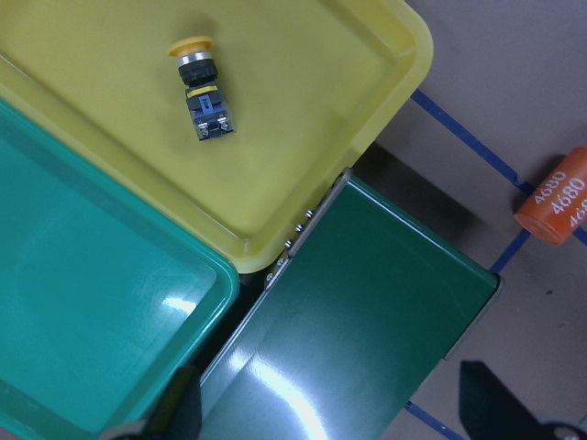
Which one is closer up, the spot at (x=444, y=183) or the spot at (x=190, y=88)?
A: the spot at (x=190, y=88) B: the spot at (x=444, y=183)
A

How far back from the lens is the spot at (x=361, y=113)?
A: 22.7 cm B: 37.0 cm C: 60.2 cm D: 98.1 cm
B

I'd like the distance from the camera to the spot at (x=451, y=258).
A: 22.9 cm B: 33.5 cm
B

